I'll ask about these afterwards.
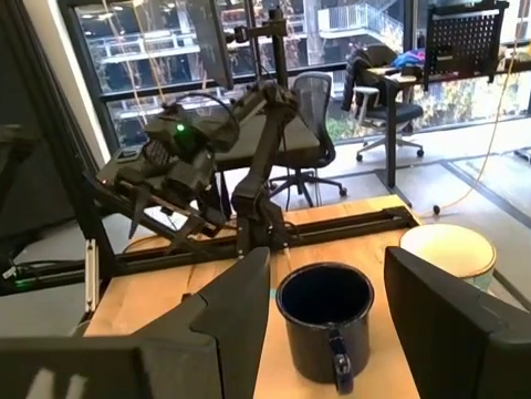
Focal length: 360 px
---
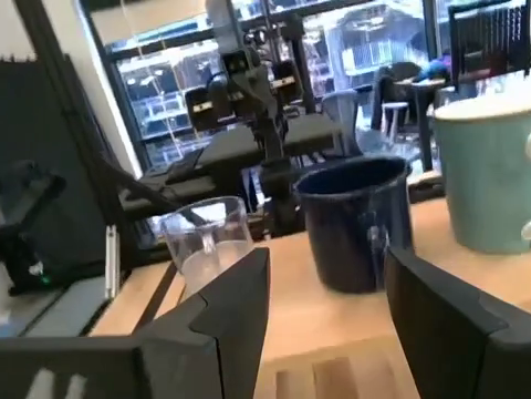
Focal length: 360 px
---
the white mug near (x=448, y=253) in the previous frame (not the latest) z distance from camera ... 0.35m
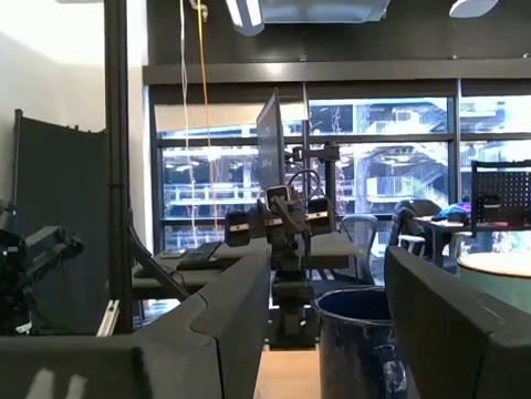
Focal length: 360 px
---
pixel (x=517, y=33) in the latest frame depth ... 3.48m
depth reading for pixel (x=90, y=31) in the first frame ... 3.46m
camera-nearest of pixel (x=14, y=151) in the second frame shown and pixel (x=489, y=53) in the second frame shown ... pixel (x=489, y=53) in the second frame shown
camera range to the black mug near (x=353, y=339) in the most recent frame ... 0.26m
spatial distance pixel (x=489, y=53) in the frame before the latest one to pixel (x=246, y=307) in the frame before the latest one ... 2.70m
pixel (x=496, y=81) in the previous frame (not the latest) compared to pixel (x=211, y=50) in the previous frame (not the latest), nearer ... pixel (x=496, y=81) in the previous frame (not the latest)
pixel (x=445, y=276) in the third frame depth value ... 0.08m
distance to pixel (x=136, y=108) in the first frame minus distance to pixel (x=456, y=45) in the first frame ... 1.54m
